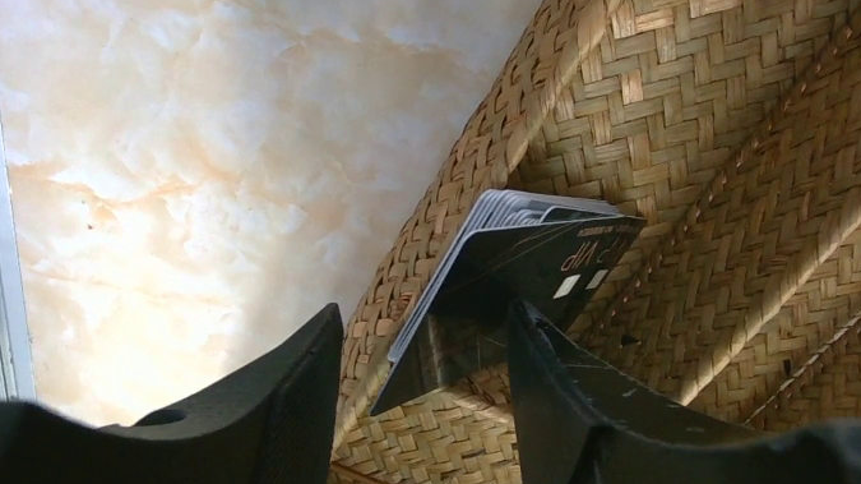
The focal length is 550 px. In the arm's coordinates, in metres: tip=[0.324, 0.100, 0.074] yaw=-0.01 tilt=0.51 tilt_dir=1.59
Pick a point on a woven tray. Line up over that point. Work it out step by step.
Woven tray: pixel (723, 95)
Where the gripper would land: (427, 314)
Offset right in the image ≈ 0.096 m
Offset up in the image ≈ 0.052 m
Image right, in the arm's axes = (cos(yaw), sin(yaw)) = (cos(-0.01), sin(-0.01)) = (1.000, -0.010)
Image up, in the arm's axes = (-sin(yaw), cos(yaw)) = (0.010, 1.000)
Move = offset right * image right + offset up * image up = 0.096 * (1.000, -0.010) + 0.052 * (0.010, 1.000) = (0.097, 0.051) m
Target = tip + move = (0.324, 0.100) + (0.097, 0.051) = (0.421, 0.151) m
Distance to move = sqrt(0.097^2 + 0.051^2) = 0.110 m
Lined up already (within 0.02 m)? 0.110 >= 0.02, so no
